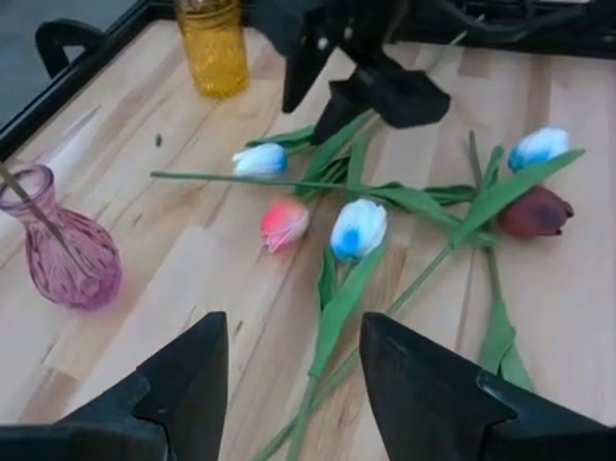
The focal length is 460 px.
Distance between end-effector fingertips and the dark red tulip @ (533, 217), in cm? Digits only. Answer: 27.6
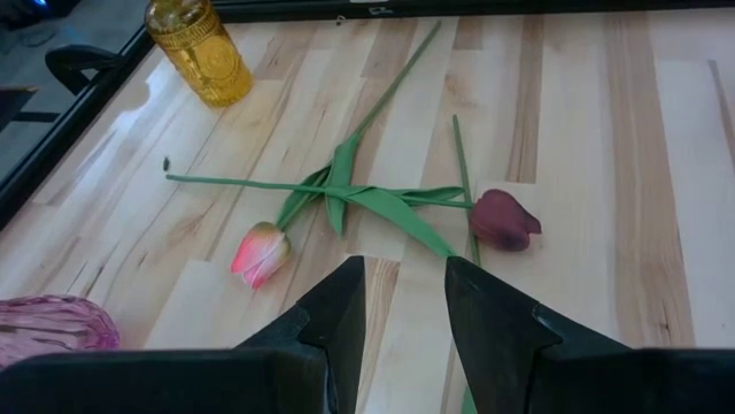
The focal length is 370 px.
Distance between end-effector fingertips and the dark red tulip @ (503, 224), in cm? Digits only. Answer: 15.4
